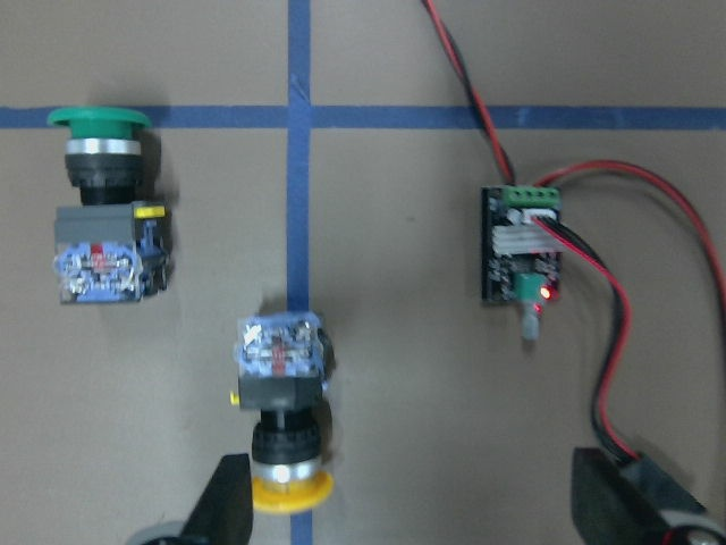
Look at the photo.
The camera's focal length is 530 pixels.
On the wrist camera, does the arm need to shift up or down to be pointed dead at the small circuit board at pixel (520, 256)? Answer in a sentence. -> The gripper should go up.
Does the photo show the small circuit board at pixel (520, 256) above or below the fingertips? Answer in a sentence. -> In the photo, the small circuit board at pixel (520, 256) is above the fingertips.
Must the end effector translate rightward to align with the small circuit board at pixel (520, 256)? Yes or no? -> yes
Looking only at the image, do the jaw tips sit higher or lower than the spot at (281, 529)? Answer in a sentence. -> In the image, the jaw tips appear higher than the spot at (281, 529).
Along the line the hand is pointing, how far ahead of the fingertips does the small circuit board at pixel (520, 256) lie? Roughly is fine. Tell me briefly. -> The small circuit board at pixel (520, 256): 3 inches.
